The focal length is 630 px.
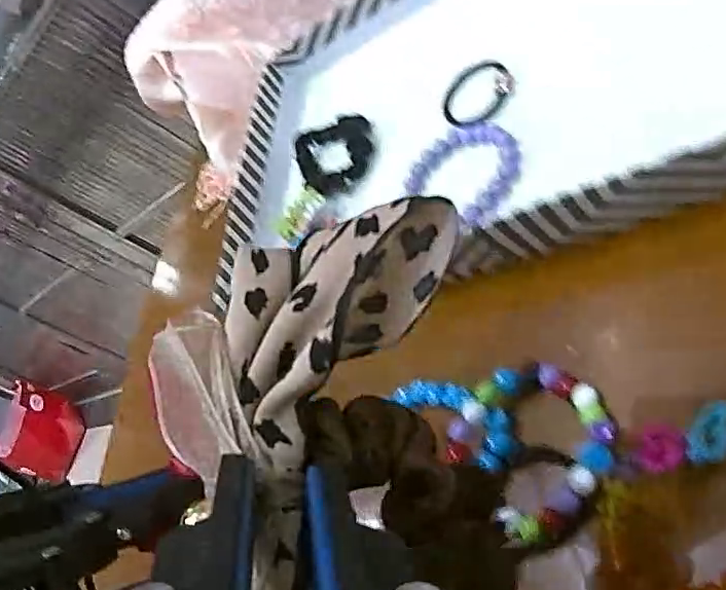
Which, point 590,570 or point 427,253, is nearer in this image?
point 427,253

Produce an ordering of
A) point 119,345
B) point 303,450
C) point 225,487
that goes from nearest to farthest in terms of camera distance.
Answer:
point 225,487
point 303,450
point 119,345

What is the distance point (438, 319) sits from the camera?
11.65 inches

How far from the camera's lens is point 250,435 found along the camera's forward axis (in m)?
0.132

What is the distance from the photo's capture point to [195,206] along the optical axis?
55.6cm

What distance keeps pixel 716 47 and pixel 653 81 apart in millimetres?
36

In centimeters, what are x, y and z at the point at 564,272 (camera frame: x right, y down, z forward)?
(8.5, -1.0, 25.7)

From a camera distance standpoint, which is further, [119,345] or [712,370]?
[119,345]

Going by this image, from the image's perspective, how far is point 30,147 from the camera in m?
1.153

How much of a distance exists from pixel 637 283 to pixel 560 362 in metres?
0.043

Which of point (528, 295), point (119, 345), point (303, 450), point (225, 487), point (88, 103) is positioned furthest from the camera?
point (119, 345)

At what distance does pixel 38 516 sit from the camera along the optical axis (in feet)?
0.771

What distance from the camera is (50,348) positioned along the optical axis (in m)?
2.181

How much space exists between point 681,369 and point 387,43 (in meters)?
0.312

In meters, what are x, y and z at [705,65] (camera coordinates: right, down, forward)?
(0.155, -0.100, 0.236)

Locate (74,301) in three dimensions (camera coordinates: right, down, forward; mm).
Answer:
(-878, 17, 1787)

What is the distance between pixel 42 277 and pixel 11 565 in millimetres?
1708

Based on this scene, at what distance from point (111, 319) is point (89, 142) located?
87.3cm

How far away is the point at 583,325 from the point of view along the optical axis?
0.240 metres

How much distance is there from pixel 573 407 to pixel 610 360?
0.074 feet

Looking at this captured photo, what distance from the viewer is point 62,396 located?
2.657 metres

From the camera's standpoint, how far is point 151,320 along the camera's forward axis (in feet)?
1.720
